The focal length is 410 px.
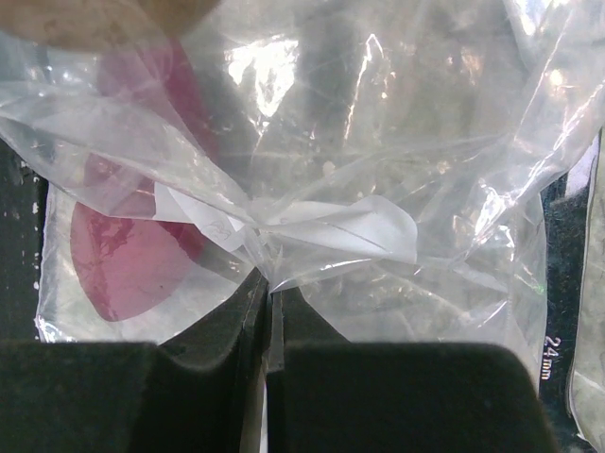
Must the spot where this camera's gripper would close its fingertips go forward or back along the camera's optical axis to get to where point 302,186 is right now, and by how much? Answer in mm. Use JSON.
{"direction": "forward", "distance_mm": 23}

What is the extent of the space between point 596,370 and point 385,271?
0.289 ft

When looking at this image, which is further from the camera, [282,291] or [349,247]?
[349,247]

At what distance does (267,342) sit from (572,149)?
12.8cm

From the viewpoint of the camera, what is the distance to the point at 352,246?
150 mm

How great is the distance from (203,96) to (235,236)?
0.07 m

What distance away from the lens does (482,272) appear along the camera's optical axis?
0.16 meters

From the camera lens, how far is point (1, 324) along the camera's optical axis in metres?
0.21

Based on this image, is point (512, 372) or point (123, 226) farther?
point (123, 226)

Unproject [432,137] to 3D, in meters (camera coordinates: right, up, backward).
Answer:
(0.050, 0.034, -0.159)

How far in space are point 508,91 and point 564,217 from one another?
0.05m

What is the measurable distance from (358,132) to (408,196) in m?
0.03

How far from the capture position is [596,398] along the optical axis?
6.36 inches

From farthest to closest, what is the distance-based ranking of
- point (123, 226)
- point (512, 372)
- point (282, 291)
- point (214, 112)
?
point (214, 112), point (123, 226), point (282, 291), point (512, 372)

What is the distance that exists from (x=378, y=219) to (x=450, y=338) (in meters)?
0.06

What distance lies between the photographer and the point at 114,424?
0.03 meters

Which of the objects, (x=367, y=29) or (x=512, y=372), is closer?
(x=512, y=372)

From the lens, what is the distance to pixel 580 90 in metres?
0.15

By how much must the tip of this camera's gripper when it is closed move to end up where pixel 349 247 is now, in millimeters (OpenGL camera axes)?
(28, 10, -1)

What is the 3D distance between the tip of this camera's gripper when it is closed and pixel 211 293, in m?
0.04

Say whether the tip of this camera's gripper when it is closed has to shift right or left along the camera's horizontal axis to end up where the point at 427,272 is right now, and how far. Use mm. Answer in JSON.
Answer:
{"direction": "right", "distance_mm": 60}

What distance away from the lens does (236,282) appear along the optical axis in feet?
0.58

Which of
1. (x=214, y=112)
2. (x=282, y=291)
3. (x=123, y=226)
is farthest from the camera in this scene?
(x=214, y=112)

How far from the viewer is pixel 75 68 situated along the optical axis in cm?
15.5

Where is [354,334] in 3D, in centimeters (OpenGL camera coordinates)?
(2.2, -4.6, -17.4)

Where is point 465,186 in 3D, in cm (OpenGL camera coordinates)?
(6.0, 1.5, -15.4)

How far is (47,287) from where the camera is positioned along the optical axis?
205 millimetres
